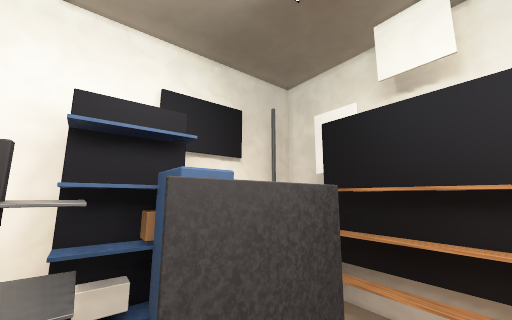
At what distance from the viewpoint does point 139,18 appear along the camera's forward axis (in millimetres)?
2589

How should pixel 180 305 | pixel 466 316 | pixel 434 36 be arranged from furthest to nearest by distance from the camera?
pixel 434 36
pixel 466 316
pixel 180 305

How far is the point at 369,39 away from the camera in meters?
2.92

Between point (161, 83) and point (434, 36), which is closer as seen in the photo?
point (434, 36)

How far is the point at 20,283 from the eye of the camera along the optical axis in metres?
1.10

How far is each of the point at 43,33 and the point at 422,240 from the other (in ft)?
13.72

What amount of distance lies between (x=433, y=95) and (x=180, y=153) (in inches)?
101.93

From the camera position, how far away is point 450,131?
203.5 cm

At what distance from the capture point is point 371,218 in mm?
2508

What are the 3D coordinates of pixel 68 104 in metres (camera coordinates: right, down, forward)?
(-1.897, -0.561, 2.278)

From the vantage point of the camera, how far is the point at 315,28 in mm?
2730

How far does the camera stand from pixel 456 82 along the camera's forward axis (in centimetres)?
232.6

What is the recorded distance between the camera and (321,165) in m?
3.12

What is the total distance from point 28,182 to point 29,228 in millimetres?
410

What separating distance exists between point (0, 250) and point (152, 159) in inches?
54.84

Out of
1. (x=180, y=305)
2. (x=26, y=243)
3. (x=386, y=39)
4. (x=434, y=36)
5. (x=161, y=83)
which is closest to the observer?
(x=180, y=305)

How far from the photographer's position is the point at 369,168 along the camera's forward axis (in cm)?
258.0

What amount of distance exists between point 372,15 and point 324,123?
1318 millimetres

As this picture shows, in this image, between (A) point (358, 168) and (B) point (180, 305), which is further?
(A) point (358, 168)

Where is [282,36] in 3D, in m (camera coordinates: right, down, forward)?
(0.338, -1.574, 2.870)

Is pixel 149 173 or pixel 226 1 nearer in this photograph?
pixel 149 173

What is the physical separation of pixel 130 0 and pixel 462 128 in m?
3.43

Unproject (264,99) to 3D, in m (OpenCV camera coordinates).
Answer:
(0.149, -1.059, 3.943)
